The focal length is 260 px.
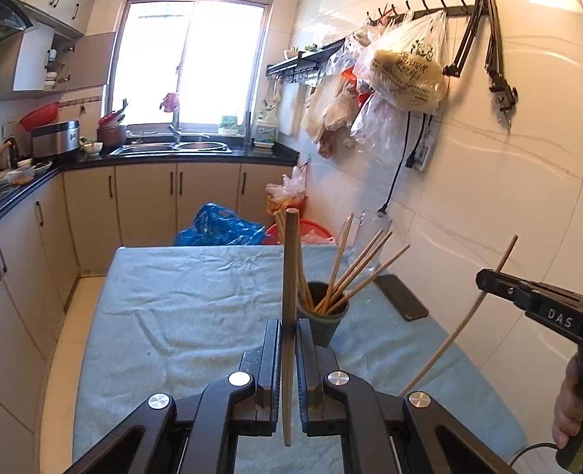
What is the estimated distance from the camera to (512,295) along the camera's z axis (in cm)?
15.2

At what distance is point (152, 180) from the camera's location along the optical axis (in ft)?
4.22

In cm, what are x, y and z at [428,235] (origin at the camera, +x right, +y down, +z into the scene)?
(40.8, -1.0, 70.6)

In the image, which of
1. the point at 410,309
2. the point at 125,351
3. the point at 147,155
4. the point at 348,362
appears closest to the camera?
the point at 125,351

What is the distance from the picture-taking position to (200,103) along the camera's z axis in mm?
1724

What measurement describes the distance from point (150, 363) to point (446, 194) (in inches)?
30.95

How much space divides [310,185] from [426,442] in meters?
1.41

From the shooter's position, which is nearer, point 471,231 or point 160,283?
point 160,283

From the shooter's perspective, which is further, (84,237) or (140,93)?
(140,93)

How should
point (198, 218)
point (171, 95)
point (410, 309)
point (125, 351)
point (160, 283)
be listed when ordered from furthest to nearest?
point (171, 95), point (198, 218), point (410, 309), point (160, 283), point (125, 351)

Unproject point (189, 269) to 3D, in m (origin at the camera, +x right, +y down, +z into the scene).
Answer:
(-0.222, 0.068, 0.539)

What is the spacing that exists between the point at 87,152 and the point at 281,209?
1256 millimetres

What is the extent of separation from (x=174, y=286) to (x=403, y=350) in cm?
46.4

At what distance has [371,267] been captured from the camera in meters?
0.68

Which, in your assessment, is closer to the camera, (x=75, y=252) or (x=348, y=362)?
(x=348, y=362)

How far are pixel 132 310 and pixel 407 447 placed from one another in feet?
1.54

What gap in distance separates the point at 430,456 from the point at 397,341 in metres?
0.47

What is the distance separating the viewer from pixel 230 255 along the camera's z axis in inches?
24.42

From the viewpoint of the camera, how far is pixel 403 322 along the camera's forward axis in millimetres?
508

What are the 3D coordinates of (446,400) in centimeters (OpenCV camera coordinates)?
(26.9, 27.3, 32.6)

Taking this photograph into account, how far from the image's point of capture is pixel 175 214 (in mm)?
1425

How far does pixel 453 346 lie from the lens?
45.2cm

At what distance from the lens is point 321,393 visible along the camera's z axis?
69 millimetres
